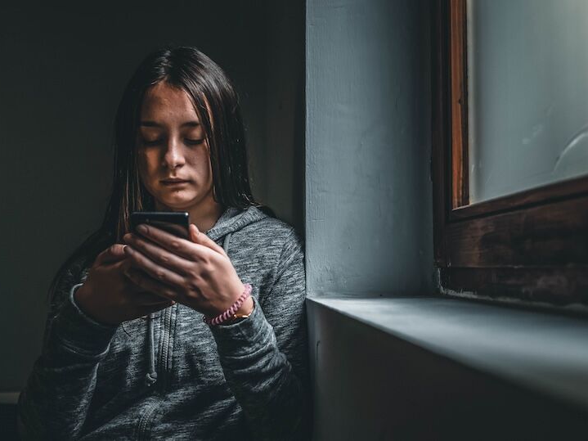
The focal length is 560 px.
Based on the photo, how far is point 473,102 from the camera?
27.3 inches

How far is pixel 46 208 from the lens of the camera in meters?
2.10

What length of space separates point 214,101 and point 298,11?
22cm

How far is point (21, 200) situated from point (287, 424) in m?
1.67

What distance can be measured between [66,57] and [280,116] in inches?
44.4

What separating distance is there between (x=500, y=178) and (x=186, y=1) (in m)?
1.82

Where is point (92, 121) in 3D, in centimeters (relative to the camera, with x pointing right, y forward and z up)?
(-76, 212, 37)

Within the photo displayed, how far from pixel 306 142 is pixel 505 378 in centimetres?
65

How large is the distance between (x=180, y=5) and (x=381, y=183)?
1.59m

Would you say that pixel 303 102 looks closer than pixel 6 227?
Yes

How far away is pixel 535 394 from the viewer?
0.21 metres

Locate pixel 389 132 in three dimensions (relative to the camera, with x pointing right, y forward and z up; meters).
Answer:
(0.14, 0.84, 0.13)

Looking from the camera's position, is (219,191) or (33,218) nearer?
(219,191)

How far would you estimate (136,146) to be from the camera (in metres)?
1.00

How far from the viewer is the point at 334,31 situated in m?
0.85

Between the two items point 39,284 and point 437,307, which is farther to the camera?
point 39,284

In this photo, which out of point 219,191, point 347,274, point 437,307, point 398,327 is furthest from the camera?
point 219,191

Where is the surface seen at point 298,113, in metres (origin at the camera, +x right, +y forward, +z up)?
(0.01, 1.02, 0.19)

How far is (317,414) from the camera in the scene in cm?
80

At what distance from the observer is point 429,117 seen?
84 cm

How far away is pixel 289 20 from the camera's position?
1206 millimetres

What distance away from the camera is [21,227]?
6.85 ft

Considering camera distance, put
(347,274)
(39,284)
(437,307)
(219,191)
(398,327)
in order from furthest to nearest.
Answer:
(39,284)
(219,191)
(347,274)
(437,307)
(398,327)
